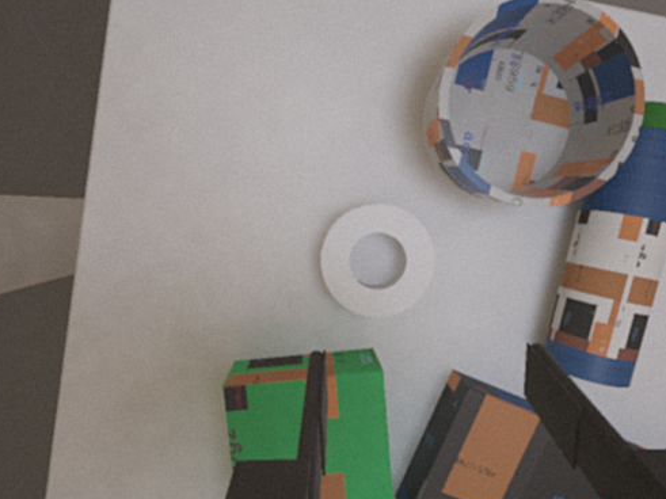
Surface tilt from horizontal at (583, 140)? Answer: 85 degrees
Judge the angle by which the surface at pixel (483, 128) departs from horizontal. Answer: 0 degrees
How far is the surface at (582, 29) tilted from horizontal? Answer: 86 degrees
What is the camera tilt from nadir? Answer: 5 degrees
